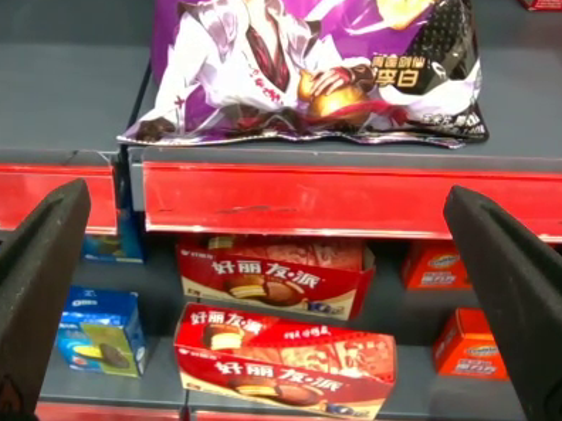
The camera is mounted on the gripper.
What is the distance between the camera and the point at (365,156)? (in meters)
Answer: 0.25 metres.
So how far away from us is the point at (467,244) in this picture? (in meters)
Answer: 0.11 metres.
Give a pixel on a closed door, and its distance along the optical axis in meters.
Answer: Not in the image.
